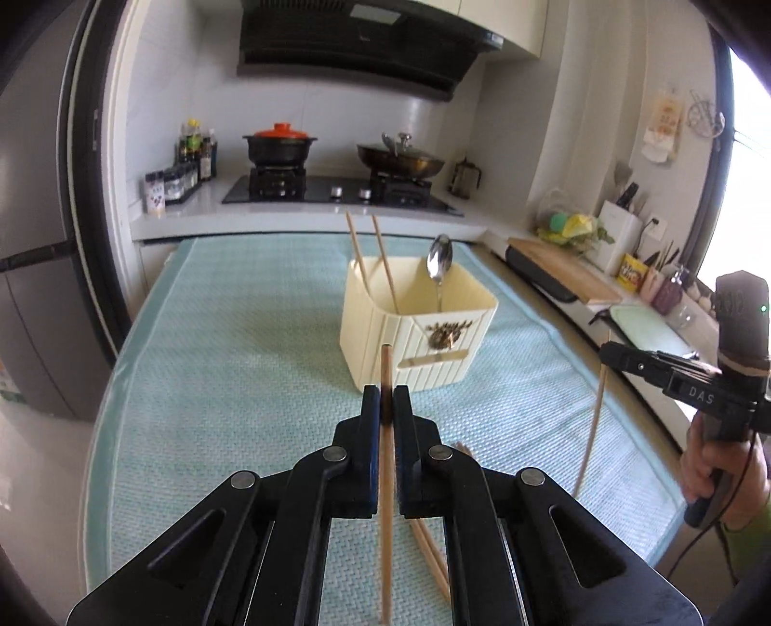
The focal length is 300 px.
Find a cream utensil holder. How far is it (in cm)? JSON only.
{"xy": [434, 346], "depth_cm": 32.5}
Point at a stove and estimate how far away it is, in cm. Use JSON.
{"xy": [266, 183], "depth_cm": 80.8}
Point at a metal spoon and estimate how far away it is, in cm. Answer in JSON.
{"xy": [440, 253], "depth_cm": 39.2}
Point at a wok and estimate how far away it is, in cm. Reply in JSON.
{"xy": [389, 157], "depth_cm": 84.2}
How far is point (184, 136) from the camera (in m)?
0.746
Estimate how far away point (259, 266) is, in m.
0.557
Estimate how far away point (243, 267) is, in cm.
54.1
